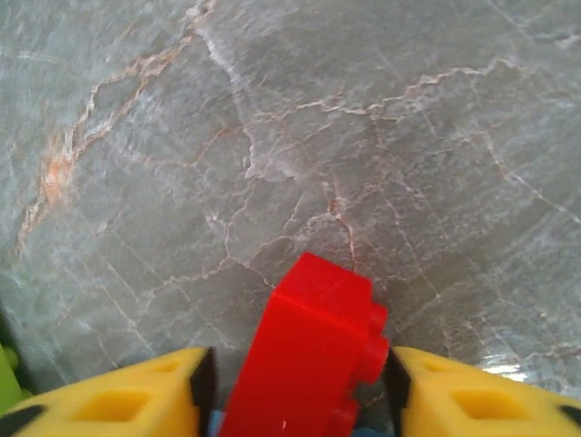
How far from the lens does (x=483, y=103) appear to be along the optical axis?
3.34 inches

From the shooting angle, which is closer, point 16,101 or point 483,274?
point 483,274

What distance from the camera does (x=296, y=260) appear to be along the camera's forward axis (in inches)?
3.99

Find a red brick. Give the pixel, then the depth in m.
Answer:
(310, 370), 0.070 m

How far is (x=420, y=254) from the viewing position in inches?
3.67

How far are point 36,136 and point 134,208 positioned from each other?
0.038m

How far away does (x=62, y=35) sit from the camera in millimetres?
108

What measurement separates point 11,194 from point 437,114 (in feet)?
0.418

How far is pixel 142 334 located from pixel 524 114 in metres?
0.119

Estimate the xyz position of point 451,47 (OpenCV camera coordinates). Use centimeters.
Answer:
(3.6, -3.8, 8.5)

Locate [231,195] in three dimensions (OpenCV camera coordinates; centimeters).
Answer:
(-1.6, -0.6, 10.3)

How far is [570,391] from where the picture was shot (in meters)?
0.090

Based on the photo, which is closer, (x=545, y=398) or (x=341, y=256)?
(x=545, y=398)

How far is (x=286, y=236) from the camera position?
0.101 meters

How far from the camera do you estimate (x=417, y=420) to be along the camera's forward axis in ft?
0.237

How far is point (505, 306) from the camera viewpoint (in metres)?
0.090

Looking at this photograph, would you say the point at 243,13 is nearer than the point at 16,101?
Yes

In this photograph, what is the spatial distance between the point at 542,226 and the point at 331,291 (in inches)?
2.02
